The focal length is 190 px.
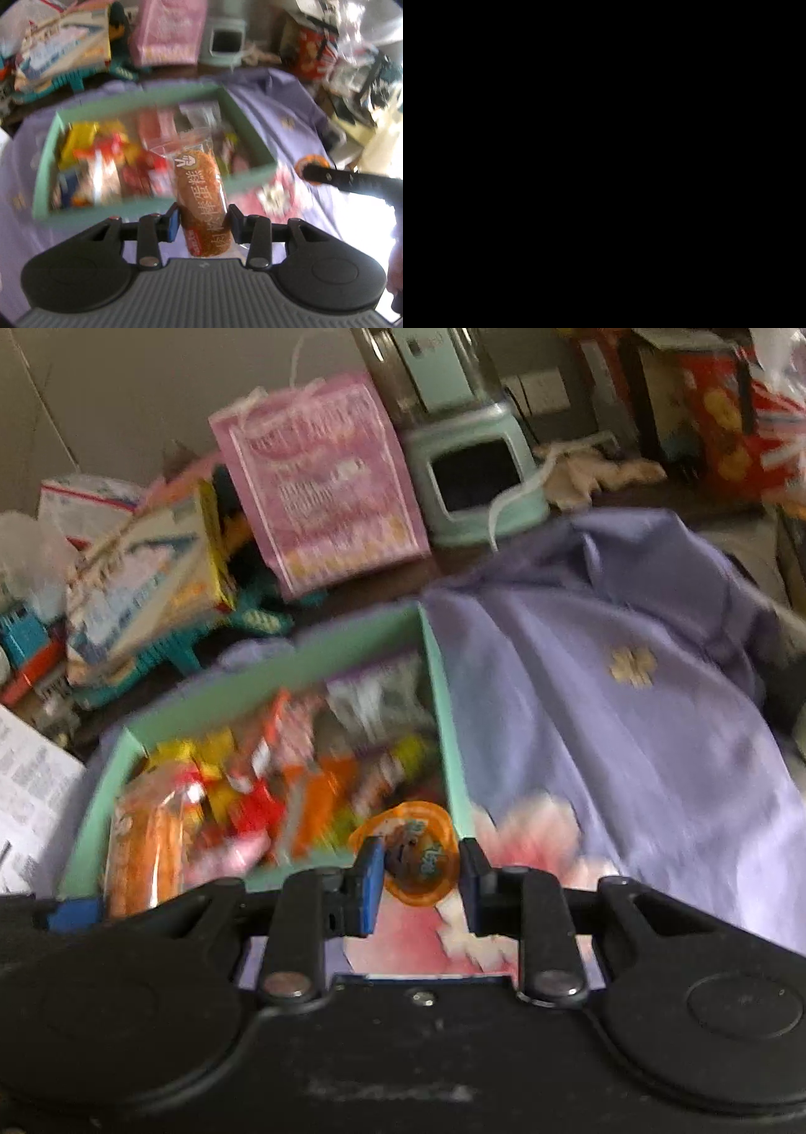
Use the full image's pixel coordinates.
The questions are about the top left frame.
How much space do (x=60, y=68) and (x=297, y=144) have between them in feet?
2.117

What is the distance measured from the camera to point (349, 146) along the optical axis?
19.63 inches

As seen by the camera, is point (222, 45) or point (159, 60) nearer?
point (159, 60)

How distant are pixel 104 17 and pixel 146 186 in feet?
1.707

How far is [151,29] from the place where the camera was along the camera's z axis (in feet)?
1.289

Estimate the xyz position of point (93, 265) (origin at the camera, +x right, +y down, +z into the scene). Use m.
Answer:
(-0.039, 0.037, 0.050)

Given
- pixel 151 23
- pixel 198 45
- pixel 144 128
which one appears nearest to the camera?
pixel 144 128

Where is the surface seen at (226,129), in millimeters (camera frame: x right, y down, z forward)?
(48, -64, 368)

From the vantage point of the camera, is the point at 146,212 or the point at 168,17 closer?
the point at 146,212

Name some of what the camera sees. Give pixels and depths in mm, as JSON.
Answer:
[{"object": "green box", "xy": [125, 103], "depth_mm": 362}, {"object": "wrapped cake stick", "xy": [201, 202], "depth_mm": 137}]

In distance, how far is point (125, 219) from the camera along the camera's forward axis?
9.74 inches

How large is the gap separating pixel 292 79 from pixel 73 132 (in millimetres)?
607

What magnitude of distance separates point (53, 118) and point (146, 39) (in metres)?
0.325

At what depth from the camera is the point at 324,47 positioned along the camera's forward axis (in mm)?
519

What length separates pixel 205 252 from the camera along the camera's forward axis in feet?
0.423

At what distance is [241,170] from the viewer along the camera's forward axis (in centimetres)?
31.4

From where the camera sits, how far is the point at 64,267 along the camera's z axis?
0.045m

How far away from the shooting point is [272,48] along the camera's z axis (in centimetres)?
74.6
